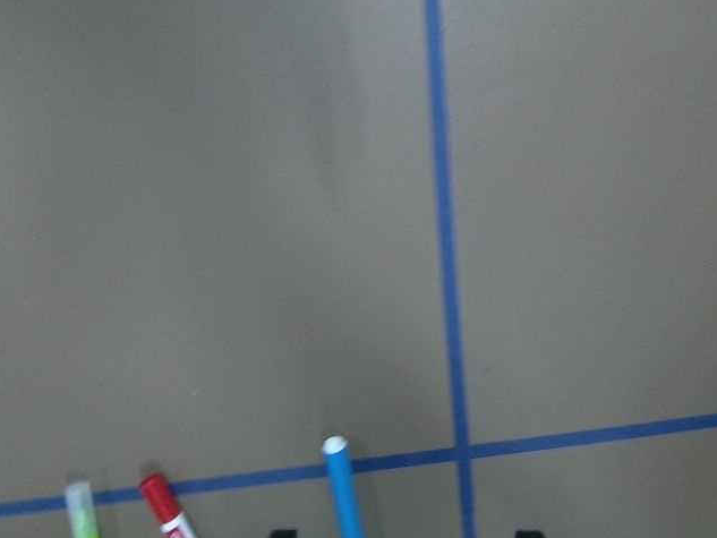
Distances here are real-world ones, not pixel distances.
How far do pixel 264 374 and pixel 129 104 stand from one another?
7.60 inches

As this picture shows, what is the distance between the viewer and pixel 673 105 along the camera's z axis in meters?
0.327

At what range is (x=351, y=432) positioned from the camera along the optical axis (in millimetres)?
356

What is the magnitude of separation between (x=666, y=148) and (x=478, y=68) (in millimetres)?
131

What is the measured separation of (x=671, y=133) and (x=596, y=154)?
0.160 ft

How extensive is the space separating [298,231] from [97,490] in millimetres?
228

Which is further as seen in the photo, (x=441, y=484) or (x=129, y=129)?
(x=441, y=484)

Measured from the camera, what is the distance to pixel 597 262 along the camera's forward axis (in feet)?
1.118

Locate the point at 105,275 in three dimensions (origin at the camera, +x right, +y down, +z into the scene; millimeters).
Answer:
(-165, 4, 342)

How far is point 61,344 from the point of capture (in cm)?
34.8

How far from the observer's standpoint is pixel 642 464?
360 millimetres

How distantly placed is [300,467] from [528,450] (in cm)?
15.6

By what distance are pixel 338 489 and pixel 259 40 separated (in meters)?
0.293

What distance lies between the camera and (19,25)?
321mm

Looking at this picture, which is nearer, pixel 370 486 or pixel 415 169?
pixel 415 169

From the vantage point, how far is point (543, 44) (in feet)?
1.058

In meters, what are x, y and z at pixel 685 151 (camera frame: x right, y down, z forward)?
(0.208, -0.075, 0.331)

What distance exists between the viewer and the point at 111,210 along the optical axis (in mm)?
336

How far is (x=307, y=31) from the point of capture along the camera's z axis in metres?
0.321

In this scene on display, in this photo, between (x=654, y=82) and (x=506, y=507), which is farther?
(x=506, y=507)

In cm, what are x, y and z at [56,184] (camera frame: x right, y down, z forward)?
(-19.4, -5.4, 33.4)
